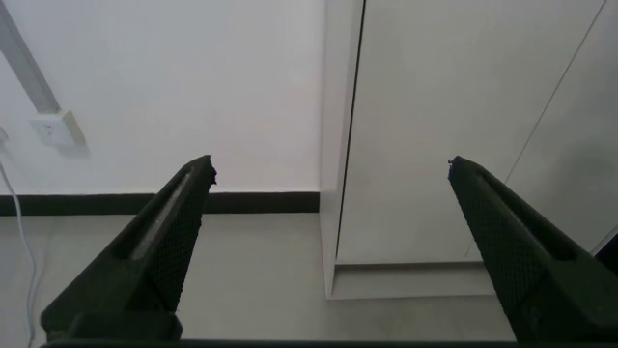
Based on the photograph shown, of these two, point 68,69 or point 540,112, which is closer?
point 540,112

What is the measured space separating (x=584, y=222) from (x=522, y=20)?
1.146 feet

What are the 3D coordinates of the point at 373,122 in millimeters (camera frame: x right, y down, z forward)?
(71, -61, 340)

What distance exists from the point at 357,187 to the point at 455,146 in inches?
4.89

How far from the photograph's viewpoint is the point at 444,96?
326 mm

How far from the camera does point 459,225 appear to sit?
1.516 ft

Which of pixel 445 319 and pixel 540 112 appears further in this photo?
pixel 445 319

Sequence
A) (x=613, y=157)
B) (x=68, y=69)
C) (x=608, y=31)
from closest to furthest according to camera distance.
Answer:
1. (x=608, y=31)
2. (x=613, y=157)
3. (x=68, y=69)

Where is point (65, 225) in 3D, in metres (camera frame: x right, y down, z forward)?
(-0.530, 0.103, 0.681)

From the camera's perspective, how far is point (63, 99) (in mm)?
543

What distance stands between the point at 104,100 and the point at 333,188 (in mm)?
436

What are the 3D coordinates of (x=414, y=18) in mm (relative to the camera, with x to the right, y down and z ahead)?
(95, -141, 276)

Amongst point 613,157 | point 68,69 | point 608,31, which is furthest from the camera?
point 68,69

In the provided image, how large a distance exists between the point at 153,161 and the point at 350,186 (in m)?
0.432

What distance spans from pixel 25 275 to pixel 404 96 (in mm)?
755

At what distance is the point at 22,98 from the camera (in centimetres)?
53.7

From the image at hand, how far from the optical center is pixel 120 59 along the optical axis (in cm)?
51.0

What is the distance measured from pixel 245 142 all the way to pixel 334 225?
10.43 inches

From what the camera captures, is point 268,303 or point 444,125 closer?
point 444,125

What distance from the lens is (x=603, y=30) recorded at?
0.293 meters

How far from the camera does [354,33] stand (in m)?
0.279

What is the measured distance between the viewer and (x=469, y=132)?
14.02 inches

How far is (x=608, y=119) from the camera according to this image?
0.351 metres
